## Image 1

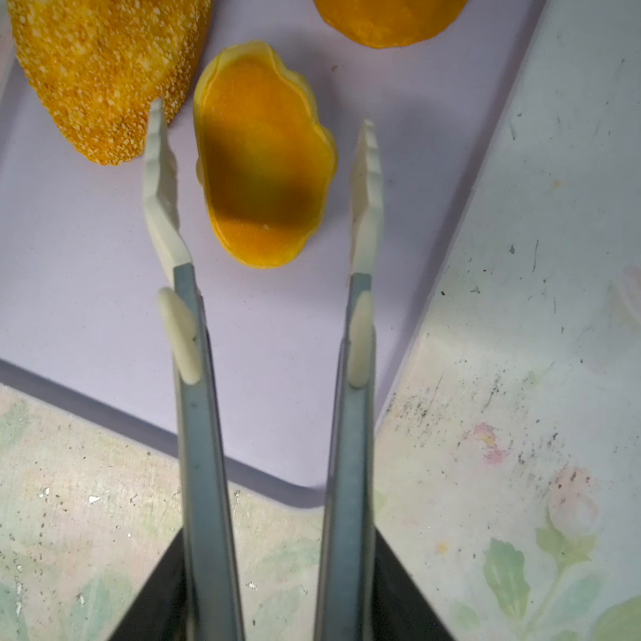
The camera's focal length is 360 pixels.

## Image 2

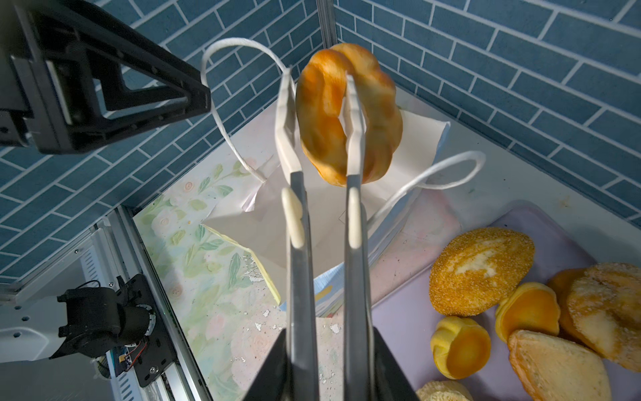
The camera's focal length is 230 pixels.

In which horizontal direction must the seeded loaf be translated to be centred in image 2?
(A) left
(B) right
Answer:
(A) left
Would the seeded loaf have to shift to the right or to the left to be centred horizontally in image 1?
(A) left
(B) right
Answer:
(B) right
